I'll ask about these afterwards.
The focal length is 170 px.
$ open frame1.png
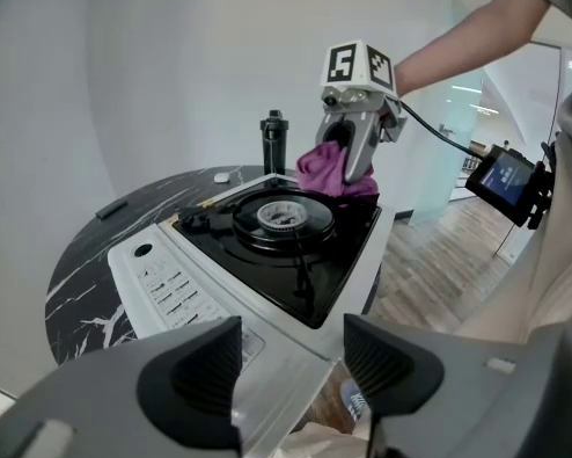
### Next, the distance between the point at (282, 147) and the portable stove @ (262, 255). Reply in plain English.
The actual distance between the point at (282, 147) and the portable stove @ (262, 255) is close to 17.8in.

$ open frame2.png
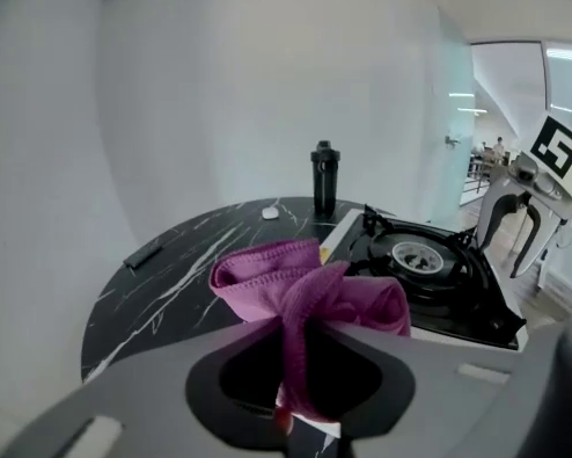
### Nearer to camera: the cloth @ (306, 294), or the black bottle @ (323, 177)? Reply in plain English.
Out of the cloth @ (306, 294) and the black bottle @ (323, 177), closest to the camera is the cloth.

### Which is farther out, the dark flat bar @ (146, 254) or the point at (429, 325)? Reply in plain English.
Comparing the dark flat bar @ (146, 254) with the point at (429, 325), the object at greater depth is the dark flat bar @ (146, 254).

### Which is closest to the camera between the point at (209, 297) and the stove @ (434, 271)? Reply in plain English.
Comparing the point at (209, 297) and the stove @ (434, 271), the smaller distance from the camera belongs to the stove @ (434, 271).

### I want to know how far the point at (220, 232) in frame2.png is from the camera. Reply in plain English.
Looking through the camera, the point at (220, 232) in frame2.png is about 19.0in away.

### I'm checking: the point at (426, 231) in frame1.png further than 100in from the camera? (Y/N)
N

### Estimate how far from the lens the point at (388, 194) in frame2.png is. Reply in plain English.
Looking through the camera, the point at (388, 194) in frame2.png is about 49.3in away.

